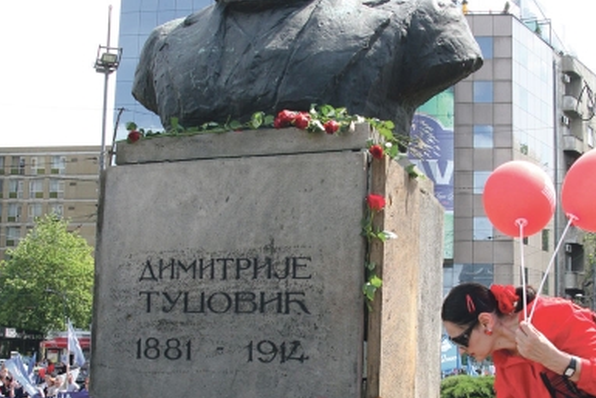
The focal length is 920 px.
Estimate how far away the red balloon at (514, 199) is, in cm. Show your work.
Opposite edges: (517, 160), (517, 238)
True size ≈ 29.6 cm
Size in pixels = 238 - 160 = 78 px
Depth = focal length × true size / size in pixels = 920 × 29.6 / 78 = 349.1 cm
